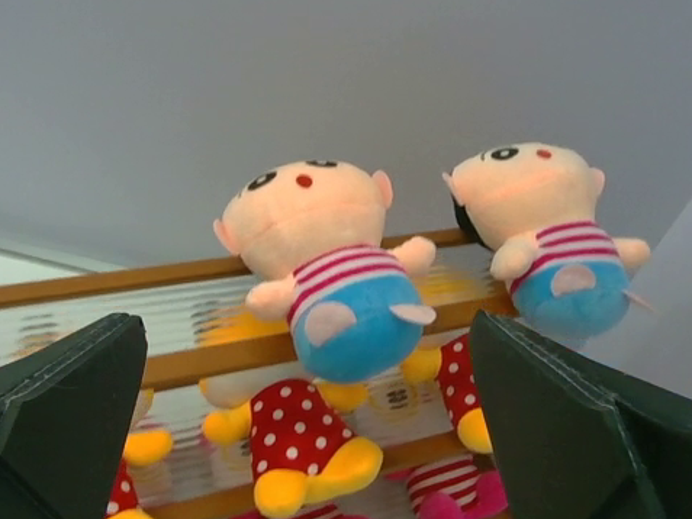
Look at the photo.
<question>What's the length of the vector from the boy seen at (x=332, y=280) to pixel (x=25, y=89), in cm? Tell me briefly.</question>
<answer>Somewhere around 51.2 centimeters.</answer>
<question>camera to pixel (x=192, y=67) distance pls
Use cm. Tell me briefly.</question>
<answer>Roughly 59.7 centimeters from the viewpoint.</answer>
<question>what is distance of the boy seen at (x=332, y=280) to the camera
Use cm. Tell me briefly.</question>
<answer>About 35.5 centimeters.</answer>
<question>Where along the depth axis is pixel (x=60, y=358), counting from the camera, in cm? Tell me briefly.</question>
<answer>Maybe 10.5 centimeters.</answer>
